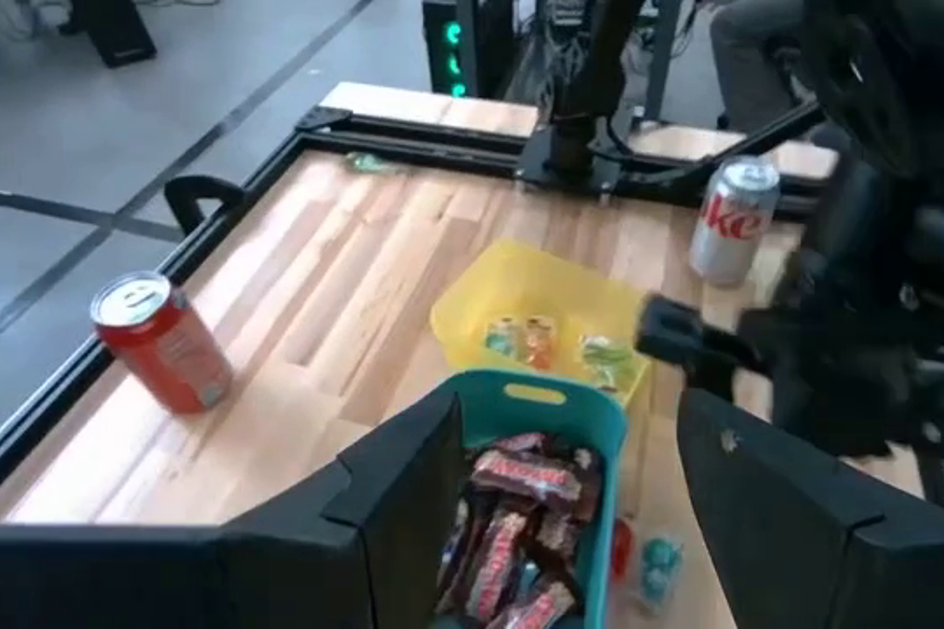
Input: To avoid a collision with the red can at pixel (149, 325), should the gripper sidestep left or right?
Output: right
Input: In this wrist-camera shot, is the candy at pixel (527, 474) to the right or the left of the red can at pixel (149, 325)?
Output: right
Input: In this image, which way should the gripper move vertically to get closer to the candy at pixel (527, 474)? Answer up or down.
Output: down
